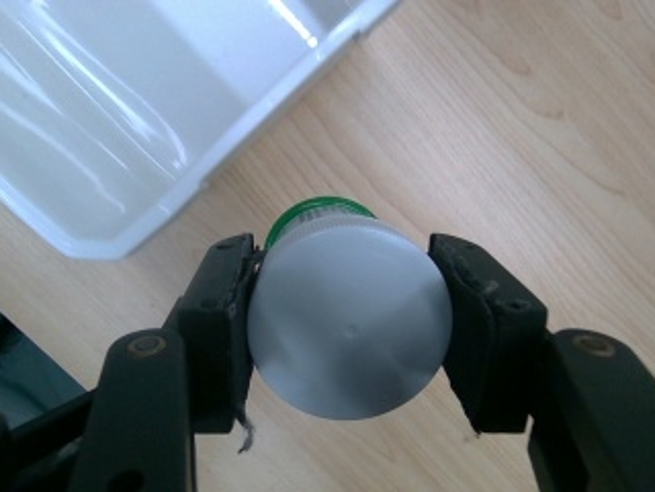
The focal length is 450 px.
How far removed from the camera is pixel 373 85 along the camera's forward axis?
26.4 centimetres

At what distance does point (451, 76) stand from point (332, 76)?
70 mm

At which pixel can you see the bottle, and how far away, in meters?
[344, 329], 0.086 meters

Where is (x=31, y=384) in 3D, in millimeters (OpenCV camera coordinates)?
(-296, 138, 428)

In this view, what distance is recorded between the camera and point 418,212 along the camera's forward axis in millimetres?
283

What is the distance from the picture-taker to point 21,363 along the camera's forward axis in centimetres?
42.8

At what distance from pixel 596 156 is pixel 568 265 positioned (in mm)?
70

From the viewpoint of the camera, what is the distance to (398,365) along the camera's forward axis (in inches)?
3.45

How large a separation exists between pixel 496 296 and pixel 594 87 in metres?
0.26

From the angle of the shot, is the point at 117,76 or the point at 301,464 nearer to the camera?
the point at 117,76

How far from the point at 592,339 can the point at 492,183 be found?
223 millimetres

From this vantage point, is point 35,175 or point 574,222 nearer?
point 35,175

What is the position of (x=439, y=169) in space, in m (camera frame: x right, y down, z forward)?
(0.068, -0.047, 0.277)

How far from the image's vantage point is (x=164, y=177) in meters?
0.27

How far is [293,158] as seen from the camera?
271mm

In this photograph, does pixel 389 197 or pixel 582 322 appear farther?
pixel 582 322

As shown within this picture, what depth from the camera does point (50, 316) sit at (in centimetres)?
28.5

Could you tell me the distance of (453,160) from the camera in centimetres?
27.7
